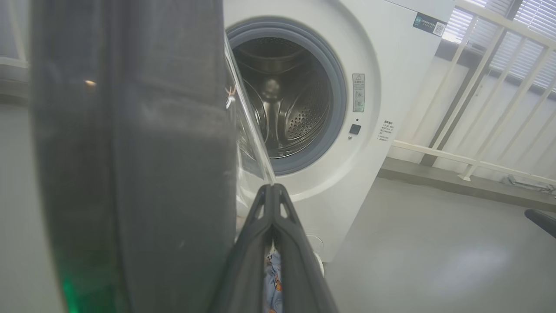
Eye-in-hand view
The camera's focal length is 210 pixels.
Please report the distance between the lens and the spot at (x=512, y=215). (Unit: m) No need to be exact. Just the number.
1.4

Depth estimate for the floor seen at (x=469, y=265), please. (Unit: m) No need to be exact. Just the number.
0.9

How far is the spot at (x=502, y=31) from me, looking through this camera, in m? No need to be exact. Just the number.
1.1

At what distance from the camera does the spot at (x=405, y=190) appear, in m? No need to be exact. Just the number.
1.3

